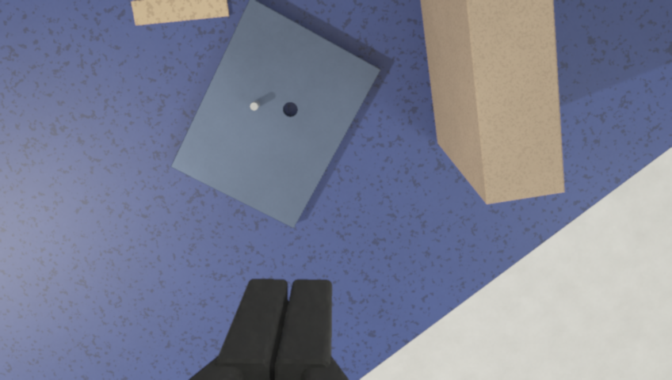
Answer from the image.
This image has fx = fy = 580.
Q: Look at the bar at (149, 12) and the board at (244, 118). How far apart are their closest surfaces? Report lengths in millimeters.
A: Approximately 9 millimetres
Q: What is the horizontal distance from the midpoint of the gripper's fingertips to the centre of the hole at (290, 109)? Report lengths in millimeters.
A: Approximately 25 millimetres
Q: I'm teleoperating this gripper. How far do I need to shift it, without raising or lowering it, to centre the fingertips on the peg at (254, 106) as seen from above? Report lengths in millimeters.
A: Approximately 50 millimetres
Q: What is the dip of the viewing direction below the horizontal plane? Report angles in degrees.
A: Approximately 74°
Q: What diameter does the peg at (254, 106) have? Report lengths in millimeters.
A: Approximately 5 millimetres
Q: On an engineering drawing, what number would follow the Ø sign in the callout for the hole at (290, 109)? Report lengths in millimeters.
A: Approximately 11 millimetres
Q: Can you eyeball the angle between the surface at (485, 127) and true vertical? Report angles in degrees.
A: Approximately 89°
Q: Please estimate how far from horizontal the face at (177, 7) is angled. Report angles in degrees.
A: Approximately 0°
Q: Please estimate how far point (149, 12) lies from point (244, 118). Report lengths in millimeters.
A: Approximately 100 millimetres
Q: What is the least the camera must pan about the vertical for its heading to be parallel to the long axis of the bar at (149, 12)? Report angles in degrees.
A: Approximately 84°
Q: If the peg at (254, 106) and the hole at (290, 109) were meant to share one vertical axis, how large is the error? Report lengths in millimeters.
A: Approximately 25 millimetres
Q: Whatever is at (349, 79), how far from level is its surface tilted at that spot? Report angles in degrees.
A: Approximately 0°
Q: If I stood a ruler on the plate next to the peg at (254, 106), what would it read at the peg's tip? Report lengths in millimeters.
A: Approximately 12 millimetres
